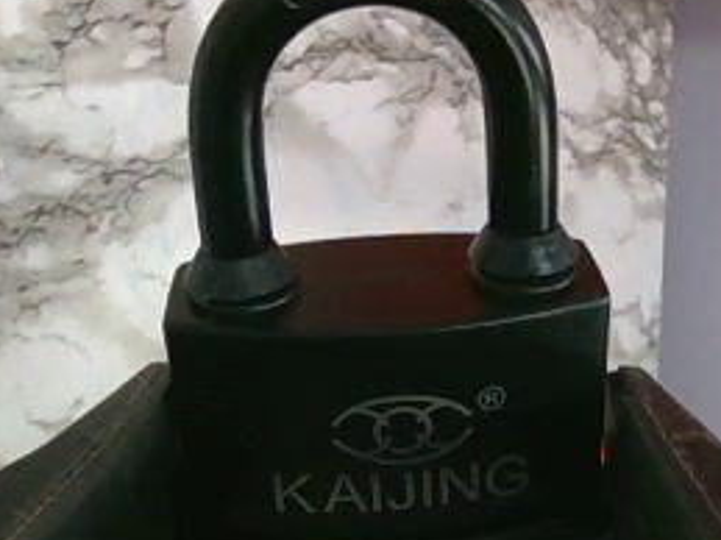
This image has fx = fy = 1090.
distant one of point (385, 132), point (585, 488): point (385, 132)
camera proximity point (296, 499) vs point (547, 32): point (296, 499)
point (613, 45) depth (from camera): 63.1 centimetres
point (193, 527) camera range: 13.3 centimetres
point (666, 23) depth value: 68.7 centimetres
